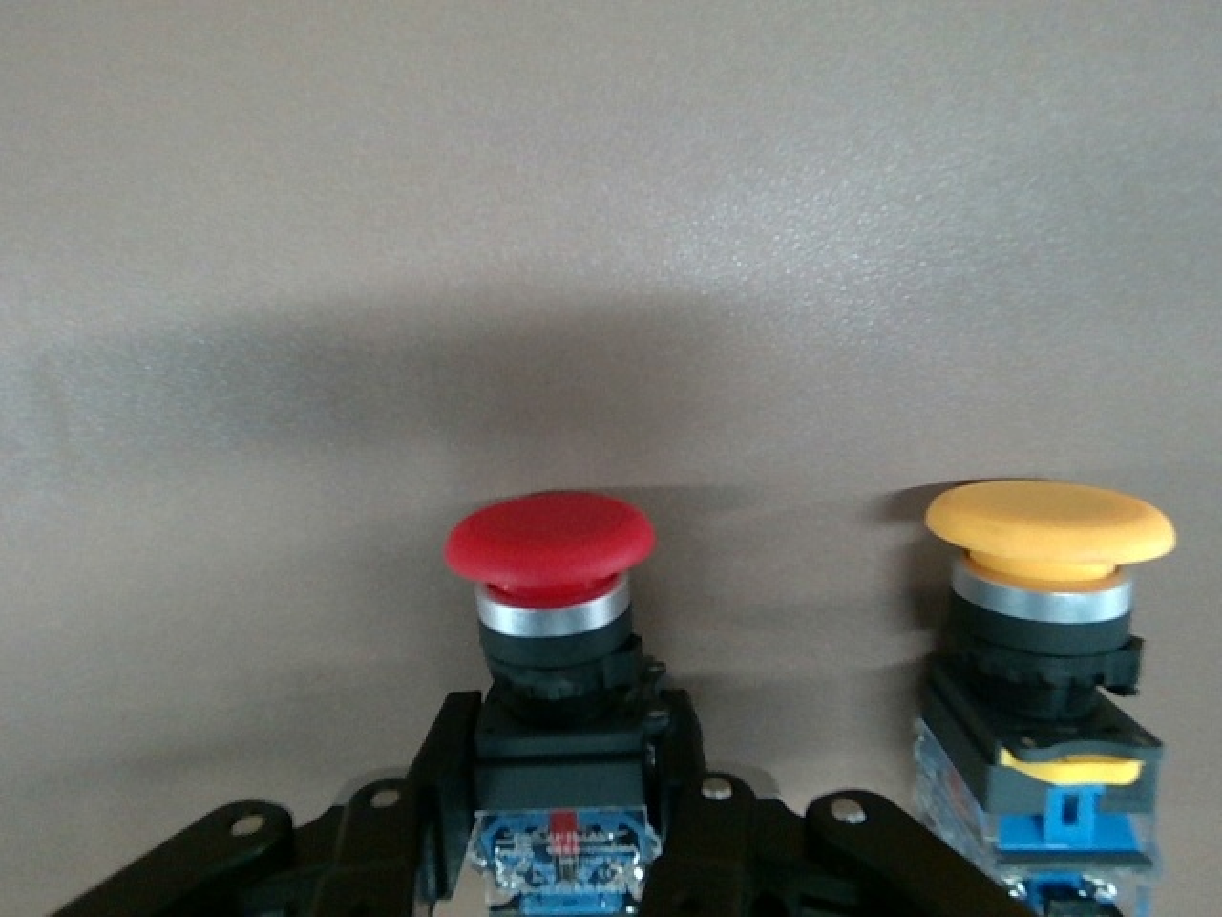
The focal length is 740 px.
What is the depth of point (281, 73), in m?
0.14
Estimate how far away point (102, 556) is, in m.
0.16
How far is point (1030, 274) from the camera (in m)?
0.14
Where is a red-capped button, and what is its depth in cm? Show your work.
Pixel: (554, 549)
Edge pixels: (454, 571), (650, 526)
Size in the image = √((650 - 454)² + (571 - 526)²) = 201 px
Actual size ≈ 3.7 cm
Distance from the camera = focal length × actual size / size in the image = 740 × 3.7 / 201 = 13.6 cm
